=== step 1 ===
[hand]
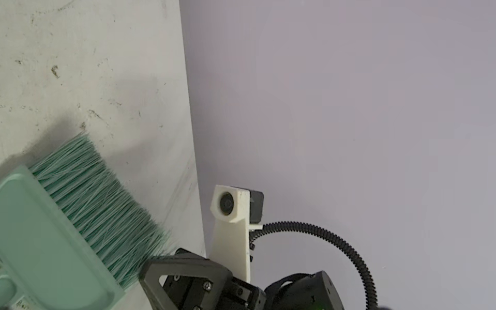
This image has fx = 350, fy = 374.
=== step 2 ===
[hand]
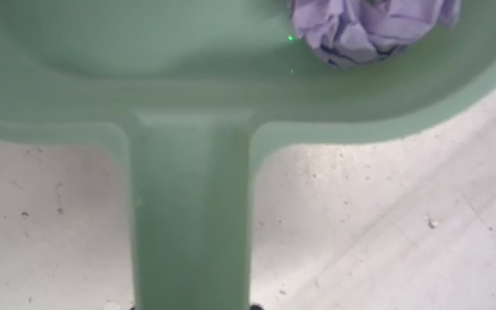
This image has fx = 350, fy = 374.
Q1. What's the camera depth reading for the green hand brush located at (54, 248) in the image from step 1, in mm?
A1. 256 millimetres

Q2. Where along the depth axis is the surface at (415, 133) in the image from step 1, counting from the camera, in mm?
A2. 559 millimetres

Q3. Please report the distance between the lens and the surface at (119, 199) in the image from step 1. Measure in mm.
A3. 298 millimetres

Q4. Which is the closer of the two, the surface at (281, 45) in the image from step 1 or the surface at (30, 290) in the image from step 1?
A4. the surface at (30, 290) in the image from step 1

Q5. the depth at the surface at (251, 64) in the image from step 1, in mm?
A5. 596 millimetres

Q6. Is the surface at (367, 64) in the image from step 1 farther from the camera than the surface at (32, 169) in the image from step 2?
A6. yes

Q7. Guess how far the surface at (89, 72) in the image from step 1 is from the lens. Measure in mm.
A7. 325 millimetres

